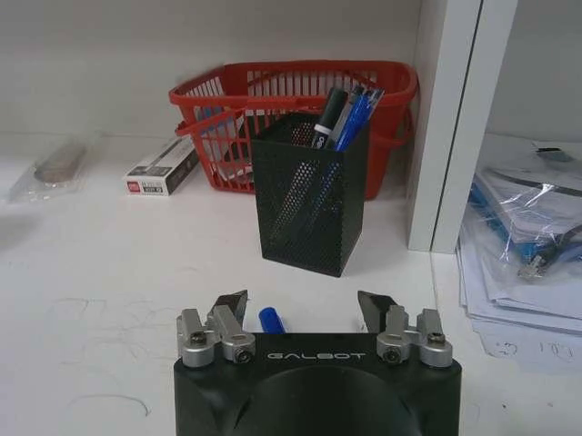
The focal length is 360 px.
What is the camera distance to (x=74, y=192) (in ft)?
1.460

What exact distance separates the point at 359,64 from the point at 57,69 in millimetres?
477

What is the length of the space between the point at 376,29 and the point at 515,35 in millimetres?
155

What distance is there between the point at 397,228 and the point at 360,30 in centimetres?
25.9

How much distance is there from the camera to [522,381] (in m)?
0.207

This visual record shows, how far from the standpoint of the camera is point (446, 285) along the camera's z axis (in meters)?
0.273

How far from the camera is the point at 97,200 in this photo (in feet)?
1.387

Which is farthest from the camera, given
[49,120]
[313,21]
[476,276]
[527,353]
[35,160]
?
[49,120]

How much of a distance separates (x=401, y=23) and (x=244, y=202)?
0.283 m

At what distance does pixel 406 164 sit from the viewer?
0.417 meters

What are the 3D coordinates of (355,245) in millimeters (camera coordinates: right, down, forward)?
(62, 22, 321)

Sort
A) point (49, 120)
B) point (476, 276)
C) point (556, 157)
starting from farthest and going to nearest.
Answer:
point (49, 120) > point (556, 157) > point (476, 276)

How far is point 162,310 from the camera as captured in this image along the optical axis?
10.64 inches

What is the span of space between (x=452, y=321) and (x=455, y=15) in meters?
0.197

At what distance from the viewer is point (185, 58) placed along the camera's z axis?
1.655 feet

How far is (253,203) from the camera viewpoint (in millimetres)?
395

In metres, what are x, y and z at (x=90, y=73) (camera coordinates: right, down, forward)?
(-0.308, -0.233, 0.555)

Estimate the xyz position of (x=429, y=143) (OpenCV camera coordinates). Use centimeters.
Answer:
(10.4, -5.7, 25.7)

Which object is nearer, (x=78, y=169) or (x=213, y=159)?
(x=213, y=159)

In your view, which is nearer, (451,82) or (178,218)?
(451,82)

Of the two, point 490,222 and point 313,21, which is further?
point 313,21

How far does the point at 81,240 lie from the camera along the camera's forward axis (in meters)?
0.355

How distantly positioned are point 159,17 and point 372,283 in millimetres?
454
